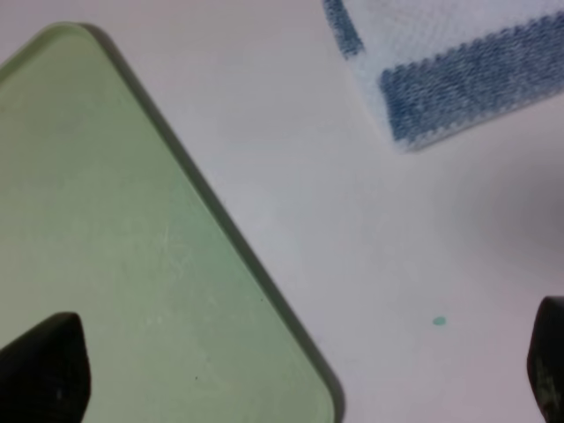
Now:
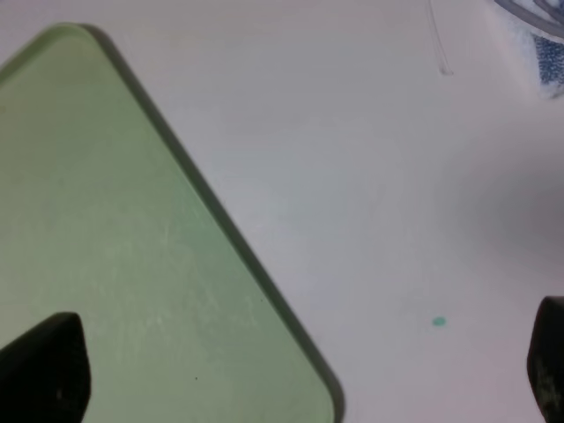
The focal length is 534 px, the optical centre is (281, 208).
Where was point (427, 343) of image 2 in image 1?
[427, 343]
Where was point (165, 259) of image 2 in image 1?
[165, 259]
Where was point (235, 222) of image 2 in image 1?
[235, 222]
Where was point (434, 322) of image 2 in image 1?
[434, 322]
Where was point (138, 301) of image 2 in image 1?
[138, 301]
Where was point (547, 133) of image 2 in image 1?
[547, 133]
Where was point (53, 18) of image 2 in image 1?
[53, 17]
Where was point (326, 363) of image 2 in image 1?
[326, 363]
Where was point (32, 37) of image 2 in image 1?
[31, 36]
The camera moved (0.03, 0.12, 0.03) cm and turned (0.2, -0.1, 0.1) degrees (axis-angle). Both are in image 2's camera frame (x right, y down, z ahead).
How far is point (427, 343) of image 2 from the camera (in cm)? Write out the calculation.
In image 1: (427, 343)
Lens distortion: small
With the camera's turn undone = (427, 343) rotated by (-0.2, 0.1, -0.1) degrees = (428, 345)
Disparity in y = 345 - 343 = 2 px, too small to triangulate
Depth by eye: about 37.3 cm
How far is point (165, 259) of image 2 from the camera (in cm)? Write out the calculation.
In image 1: (165, 259)
Lens distortion: small
With the camera's turn undone = (165, 259) rotated by (-0.2, 0.1, -0.1) degrees = (166, 261)
Disparity in y = 261 - 259 = 2 px, too small to triangulate
Depth by eye: about 41.5 cm
